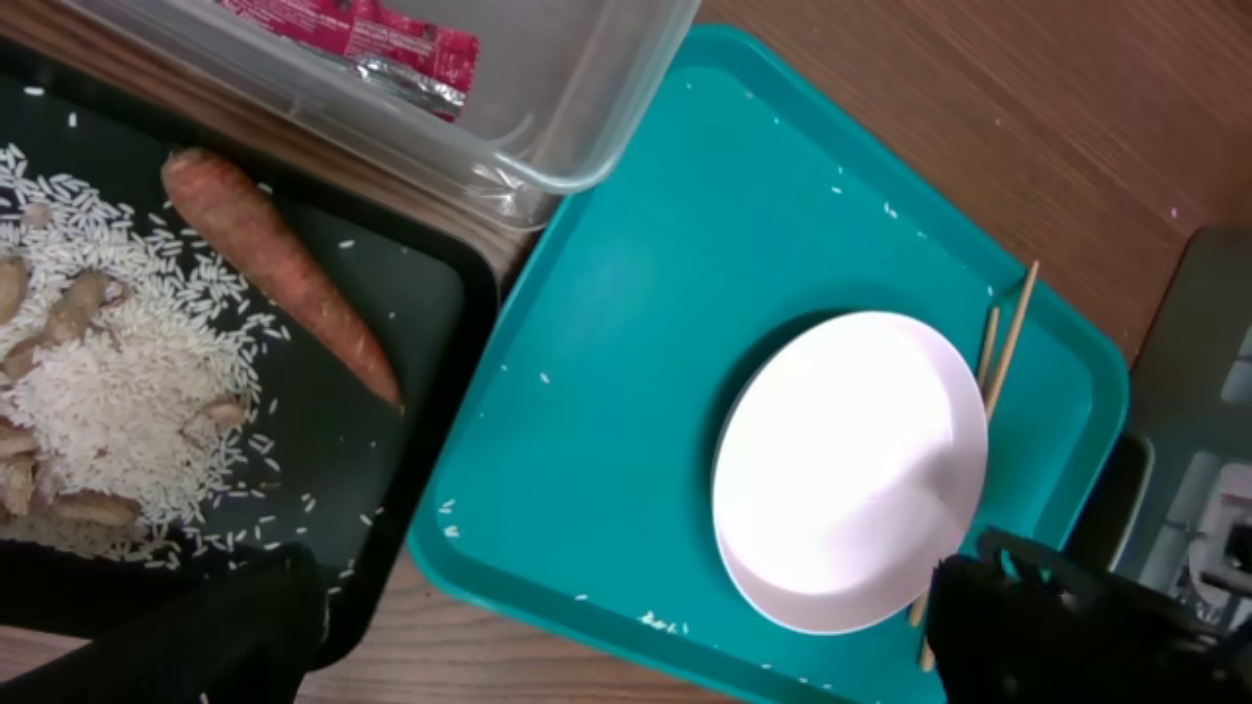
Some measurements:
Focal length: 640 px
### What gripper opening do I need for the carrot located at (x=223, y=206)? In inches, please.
0.9 inches

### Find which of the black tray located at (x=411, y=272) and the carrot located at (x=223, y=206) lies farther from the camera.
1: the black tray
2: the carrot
1

